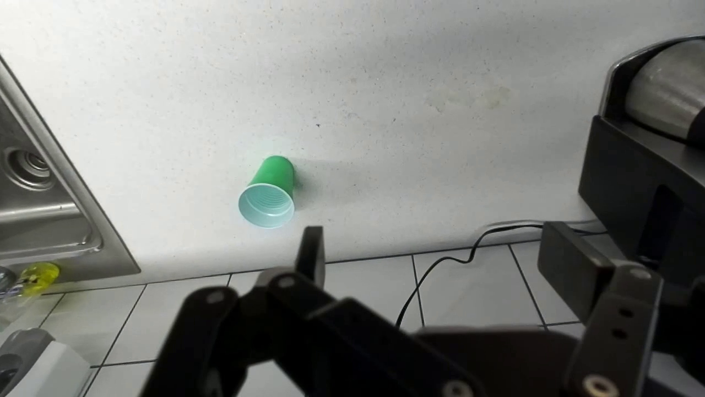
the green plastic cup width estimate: 85 millimetres
